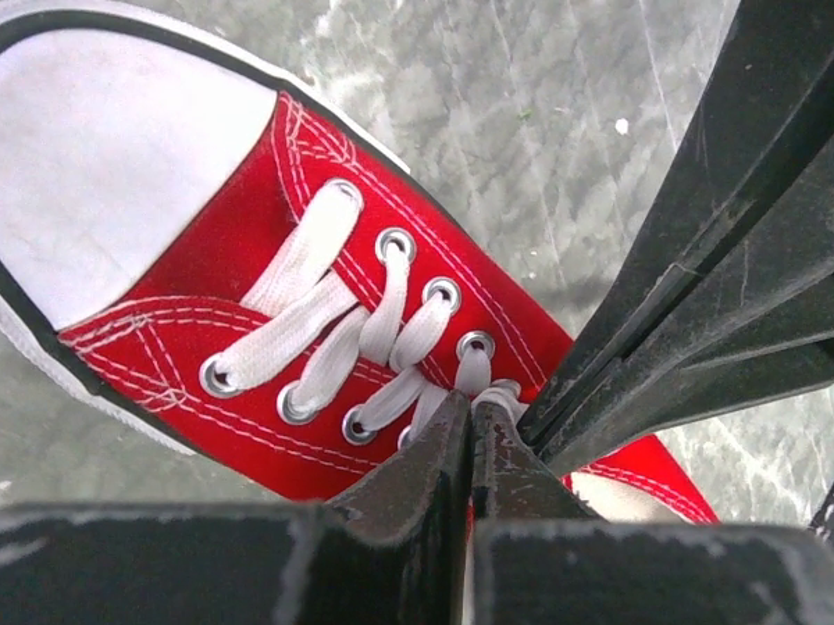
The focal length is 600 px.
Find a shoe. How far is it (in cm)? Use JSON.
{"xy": [202, 249], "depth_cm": 12.1}
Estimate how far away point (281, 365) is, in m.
0.13
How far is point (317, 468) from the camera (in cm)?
13.5
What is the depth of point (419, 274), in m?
0.14
